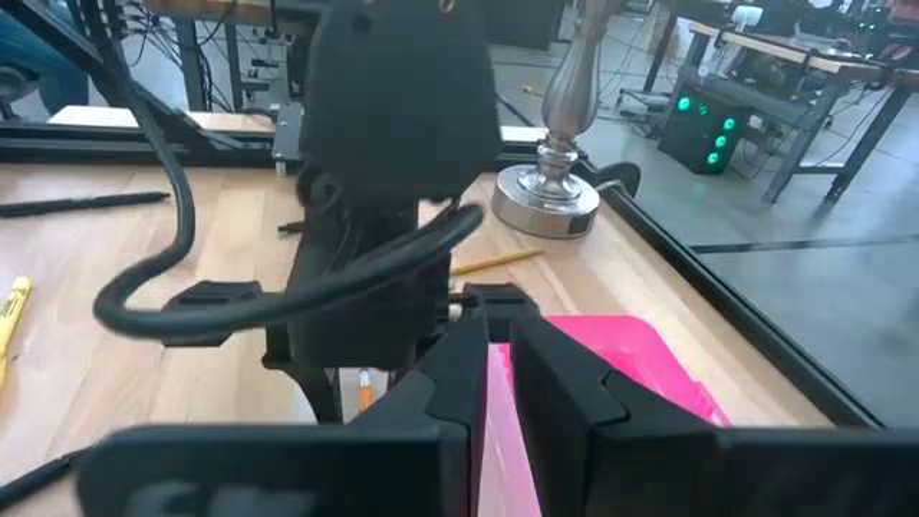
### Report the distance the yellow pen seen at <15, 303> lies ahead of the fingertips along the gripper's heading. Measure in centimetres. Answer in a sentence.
The yellow pen seen at <15, 303> lies ahead of the gripper tips, along the gripper axis, by 20.5 centimetres.

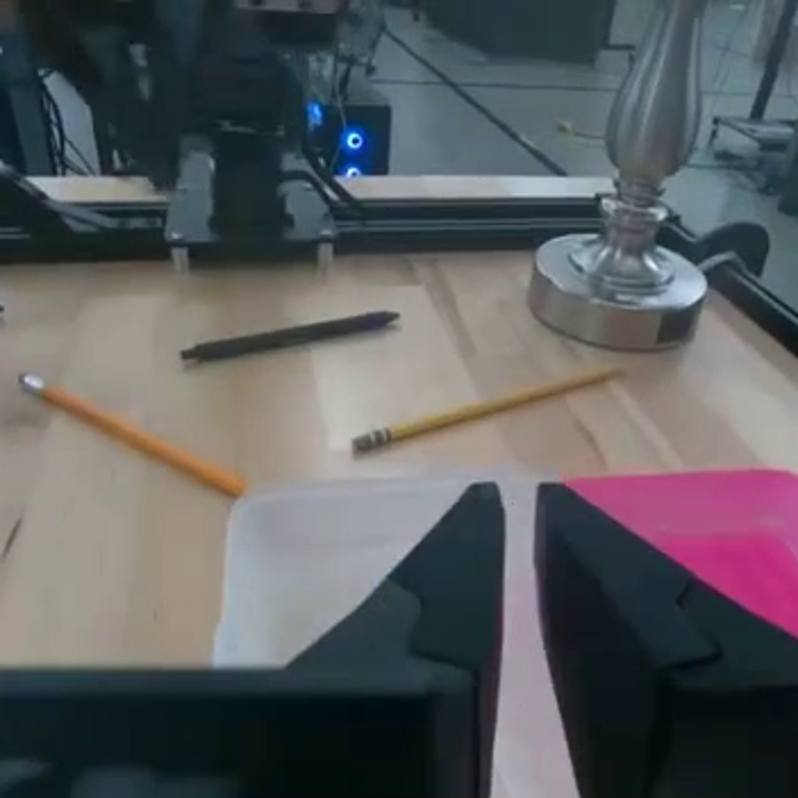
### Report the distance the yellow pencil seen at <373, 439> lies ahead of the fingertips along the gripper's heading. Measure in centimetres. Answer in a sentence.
The yellow pencil seen at <373, 439> lies ahead of the gripper tips, along the gripper axis, by 26.8 centimetres.

